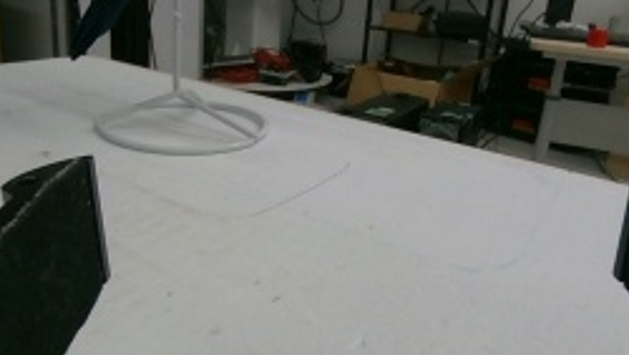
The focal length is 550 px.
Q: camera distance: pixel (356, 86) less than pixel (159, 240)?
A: No.
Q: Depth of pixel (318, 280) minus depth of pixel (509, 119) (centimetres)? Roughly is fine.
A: -257 centimetres.
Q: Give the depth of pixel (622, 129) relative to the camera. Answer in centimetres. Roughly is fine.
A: 173 centimetres.
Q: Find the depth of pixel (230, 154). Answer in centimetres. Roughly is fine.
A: 40 centimetres.
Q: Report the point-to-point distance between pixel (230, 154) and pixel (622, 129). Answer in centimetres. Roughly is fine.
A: 169 centimetres.
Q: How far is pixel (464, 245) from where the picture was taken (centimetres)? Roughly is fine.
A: 29 centimetres.
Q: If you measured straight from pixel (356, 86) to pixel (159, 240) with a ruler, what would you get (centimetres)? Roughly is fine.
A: 257 centimetres.
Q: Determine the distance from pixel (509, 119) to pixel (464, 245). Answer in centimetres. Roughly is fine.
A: 271 centimetres.
